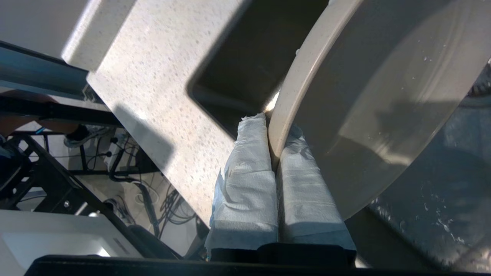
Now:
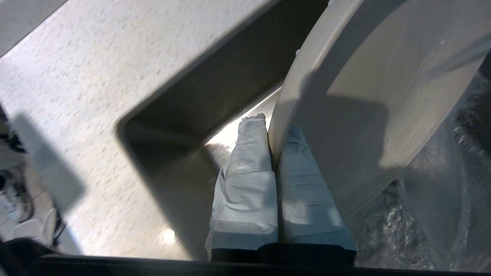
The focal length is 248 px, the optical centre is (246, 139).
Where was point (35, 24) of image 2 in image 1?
[114, 34]
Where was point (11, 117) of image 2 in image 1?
[112, 109]
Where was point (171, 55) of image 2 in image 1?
[215, 16]
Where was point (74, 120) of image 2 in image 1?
[155, 94]
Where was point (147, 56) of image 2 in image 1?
[197, 24]
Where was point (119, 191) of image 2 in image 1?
[200, 138]
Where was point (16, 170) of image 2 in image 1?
[116, 198]
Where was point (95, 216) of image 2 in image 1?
[186, 164]
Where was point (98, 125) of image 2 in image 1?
[173, 92]
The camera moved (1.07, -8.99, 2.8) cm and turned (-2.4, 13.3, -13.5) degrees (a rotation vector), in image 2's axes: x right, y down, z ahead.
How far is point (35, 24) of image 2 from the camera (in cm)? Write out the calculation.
Match in image 1: (114, 34)
Lens distortion: small
With the camera's turn undone = (114, 34) rotated by (2.4, -13.3, 13.5) degrees = (62, -38)
Disparity in y = -38 - 24 = -62 px
Pixels from centre = -38 - 139 = -177 px
Depth = (focal length · move down - pixels from centre · move ahead) / disparity = (248 · (-8.99) - (-177) · 2.8) / (-62) = (-2229.52 - (-495.6)) / (-62) = -1733.92 / (-62) = 28.0 cm
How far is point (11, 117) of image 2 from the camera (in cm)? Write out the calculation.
Match in image 1: (112, 109)
Lens distortion: small
With the camera's turn undone = (112, 109) rotated by (2.4, -13.3, 13.5) degrees = (39, 49)
Disparity in y = 49 - 117 = -68 px
Pixels from centre = 49 - 139 = -90 px
Depth = (focal length · move down - pixels from centre · move ahead) / disparity = (248 · (-8.99) - (-90) · 2.8) / (-68) = (-2229.52 - (-252)) / (-68) = -1977.52 / (-68) = 29.1 cm
